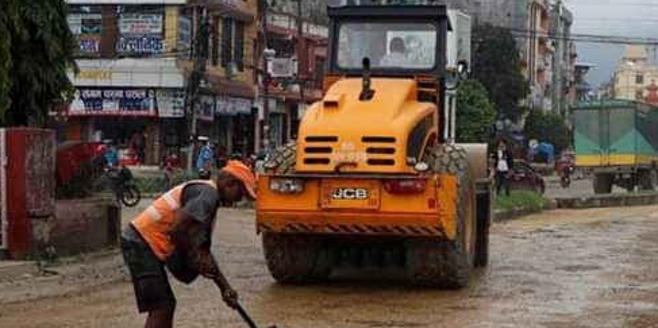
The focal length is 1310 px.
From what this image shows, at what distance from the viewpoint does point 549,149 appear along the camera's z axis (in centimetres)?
5898

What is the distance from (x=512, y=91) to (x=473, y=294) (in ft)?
203

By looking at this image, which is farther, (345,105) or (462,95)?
(462,95)

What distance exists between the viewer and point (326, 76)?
599 inches

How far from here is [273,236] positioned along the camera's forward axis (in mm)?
14190

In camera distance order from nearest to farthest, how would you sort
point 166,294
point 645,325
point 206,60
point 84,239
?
point 166,294
point 645,325
point 84,239
point 206,60

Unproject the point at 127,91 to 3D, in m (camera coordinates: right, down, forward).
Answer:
(-7.95, -2.88, 51.38)

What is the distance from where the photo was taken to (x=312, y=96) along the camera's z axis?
6447cm

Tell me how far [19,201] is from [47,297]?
223cm

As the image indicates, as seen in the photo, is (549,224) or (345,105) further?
(549,224)

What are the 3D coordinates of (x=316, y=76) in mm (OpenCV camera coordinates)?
(-547, -3954, 58656)

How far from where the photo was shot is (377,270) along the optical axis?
51.9 feet

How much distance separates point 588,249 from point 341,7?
796cm

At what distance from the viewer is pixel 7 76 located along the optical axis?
1714 cm

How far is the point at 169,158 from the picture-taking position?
48476 mm

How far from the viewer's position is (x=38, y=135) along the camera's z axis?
15708 millimetres

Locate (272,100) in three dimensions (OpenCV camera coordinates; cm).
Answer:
(-269, -301, 6174)

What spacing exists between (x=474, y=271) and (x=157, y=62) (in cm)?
3559

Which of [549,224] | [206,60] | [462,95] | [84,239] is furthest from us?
[462,95]

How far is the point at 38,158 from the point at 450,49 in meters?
5.10

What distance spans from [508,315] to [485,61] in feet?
206

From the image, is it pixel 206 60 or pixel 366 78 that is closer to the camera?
pixel 366 78

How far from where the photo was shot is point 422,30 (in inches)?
601
